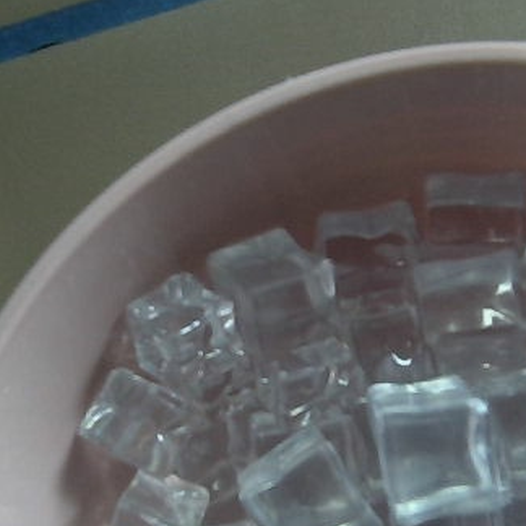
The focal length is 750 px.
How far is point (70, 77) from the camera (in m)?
0.23
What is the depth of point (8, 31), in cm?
22.7
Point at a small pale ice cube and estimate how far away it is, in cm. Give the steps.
Location: (133, 411)
Edge pixels: (119, 458), (152, 384)
Size in pixels = √((152 - 119)² + (458 - 384)²) = 81 px
Actual size ≈ 1.9 cm
Depth = focal length × actual size / size in pixels = 750 × 1.9 / 81 = 17.6 cm
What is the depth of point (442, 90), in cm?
13.5
